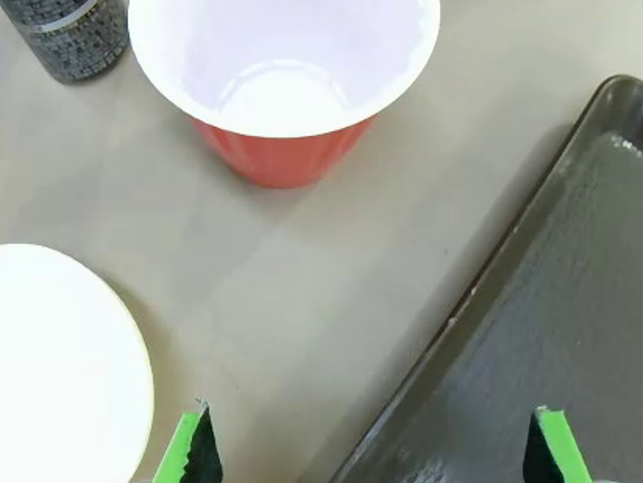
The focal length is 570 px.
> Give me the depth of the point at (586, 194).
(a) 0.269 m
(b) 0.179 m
a
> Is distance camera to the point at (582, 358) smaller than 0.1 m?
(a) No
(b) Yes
a
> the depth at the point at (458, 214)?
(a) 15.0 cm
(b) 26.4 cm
b
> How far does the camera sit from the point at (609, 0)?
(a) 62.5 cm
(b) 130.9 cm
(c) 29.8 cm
c
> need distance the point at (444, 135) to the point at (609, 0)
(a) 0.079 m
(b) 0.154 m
b
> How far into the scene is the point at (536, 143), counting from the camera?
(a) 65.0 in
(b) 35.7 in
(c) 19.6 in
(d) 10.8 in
d
